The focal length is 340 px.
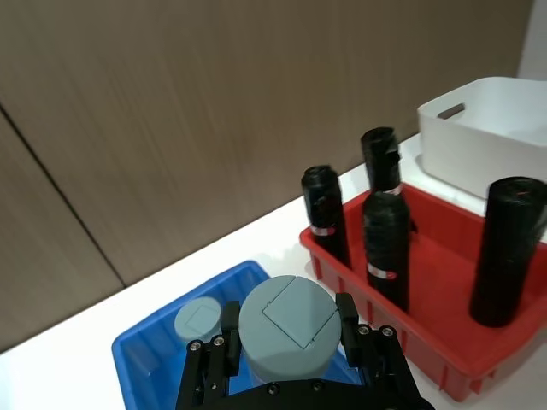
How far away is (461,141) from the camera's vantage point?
1.629 feet

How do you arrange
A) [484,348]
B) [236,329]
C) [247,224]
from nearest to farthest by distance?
[236,329] → [484,348] → [247,224]

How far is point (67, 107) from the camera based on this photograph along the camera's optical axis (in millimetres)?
385

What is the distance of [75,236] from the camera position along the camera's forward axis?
447mm

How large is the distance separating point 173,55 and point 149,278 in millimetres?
328

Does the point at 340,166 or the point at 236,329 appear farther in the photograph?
the point at 340,166

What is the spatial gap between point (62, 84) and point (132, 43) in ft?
0.295

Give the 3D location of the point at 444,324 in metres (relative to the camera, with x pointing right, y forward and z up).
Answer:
(0.185, 0.364, -0.134)

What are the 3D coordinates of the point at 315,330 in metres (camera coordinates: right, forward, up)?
(0.019, 0.161, -0.062)

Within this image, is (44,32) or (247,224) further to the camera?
(247,224)

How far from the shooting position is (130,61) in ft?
1.307

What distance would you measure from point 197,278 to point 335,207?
250 millimetres

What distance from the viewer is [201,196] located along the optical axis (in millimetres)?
522

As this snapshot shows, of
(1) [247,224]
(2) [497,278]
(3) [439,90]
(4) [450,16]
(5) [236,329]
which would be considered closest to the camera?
(5) [236,329]

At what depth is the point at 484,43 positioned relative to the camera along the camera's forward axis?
2.388ft

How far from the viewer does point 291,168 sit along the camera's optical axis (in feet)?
1.941

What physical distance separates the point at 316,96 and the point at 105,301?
46.1cm

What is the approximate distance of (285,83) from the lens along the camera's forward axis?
51.6cm

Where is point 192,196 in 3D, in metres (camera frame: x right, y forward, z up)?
(-0.126, 0.514, 0.008)

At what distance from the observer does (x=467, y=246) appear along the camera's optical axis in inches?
16.39

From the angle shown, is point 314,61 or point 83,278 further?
point 314,61

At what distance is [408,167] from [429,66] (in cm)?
21.8

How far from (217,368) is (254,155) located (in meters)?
0.421
